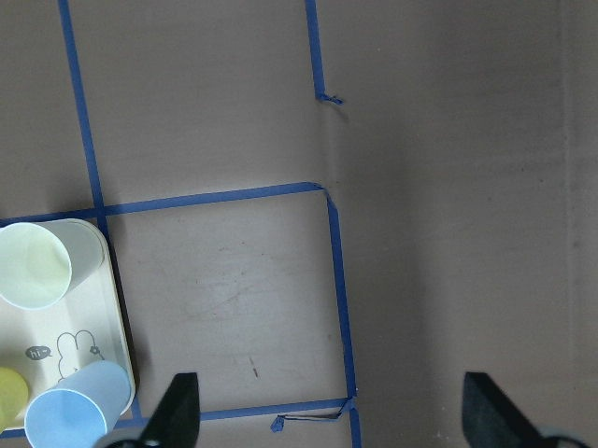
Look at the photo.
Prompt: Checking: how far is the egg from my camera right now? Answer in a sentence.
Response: I'd need a view that shows the egg, and this one doesn't.

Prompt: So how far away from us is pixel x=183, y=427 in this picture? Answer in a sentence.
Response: The depth is 125 millimeters.

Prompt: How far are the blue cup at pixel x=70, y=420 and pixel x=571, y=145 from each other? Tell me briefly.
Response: Best guess: 581 millimeters.

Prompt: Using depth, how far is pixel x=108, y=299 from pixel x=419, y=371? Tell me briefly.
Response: Roughly 344 millimeters in a straight line.

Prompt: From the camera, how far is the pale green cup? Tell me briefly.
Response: Roughly 456 millimeters.

